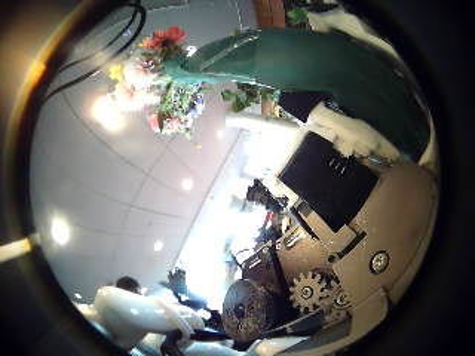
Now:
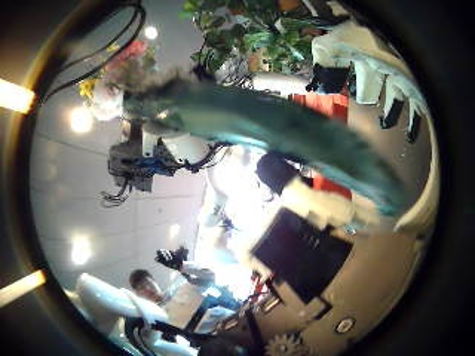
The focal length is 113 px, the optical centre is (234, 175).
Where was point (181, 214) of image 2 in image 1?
[169, 233]
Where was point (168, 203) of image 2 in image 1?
[160, 219]
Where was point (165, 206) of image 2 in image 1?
[156, 221]
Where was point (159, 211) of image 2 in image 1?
[149, 224]
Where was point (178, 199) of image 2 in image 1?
[170, 218]
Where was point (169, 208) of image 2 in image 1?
[160, 224]
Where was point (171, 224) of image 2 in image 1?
[156, 240]
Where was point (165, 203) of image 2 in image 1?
[157, 219]
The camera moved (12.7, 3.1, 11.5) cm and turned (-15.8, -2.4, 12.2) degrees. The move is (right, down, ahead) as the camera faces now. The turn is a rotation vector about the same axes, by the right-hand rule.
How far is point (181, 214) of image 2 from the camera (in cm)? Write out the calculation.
Match in image 1: (169, 233)
Lens distortion: too large to triangulate
Estimated depth ~ 280.2 cm
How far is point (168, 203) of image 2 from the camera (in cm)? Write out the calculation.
Match in image 1: (160, 219)
Lens distortion: too large to triangulate
Estimated depth ~ 231.6 cm
